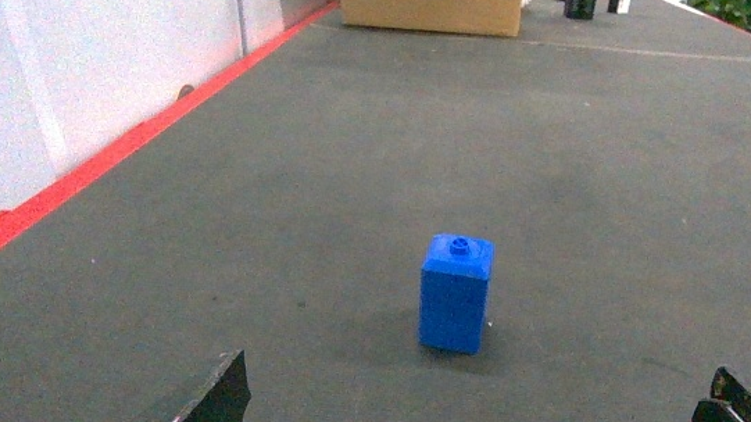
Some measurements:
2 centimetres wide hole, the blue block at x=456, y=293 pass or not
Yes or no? No.
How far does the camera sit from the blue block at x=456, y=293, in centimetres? 38 centimetres.
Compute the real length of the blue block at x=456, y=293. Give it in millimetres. 84 millimetres.
